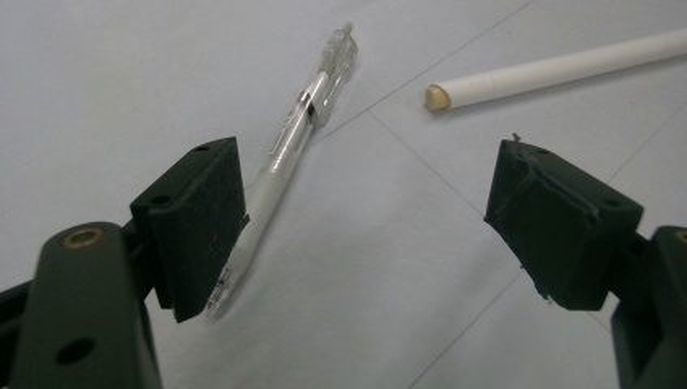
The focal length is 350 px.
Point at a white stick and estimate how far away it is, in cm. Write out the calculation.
Pixel: (501, 83)
Edge pixels: (554, 58), (559, 83)
Size in the image = √((559 − 554)² + (83 − 58)²) = 25 px
True size ≈ 1.2 cm
Depth = focal length × true size / size in the image = 350 × 1.2 / 25 = 16.8 cm
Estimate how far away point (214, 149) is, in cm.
9.4
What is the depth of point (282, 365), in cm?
11.2
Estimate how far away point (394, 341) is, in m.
0.12
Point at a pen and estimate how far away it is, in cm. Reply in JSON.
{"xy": [308, 115], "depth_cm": 15.0}
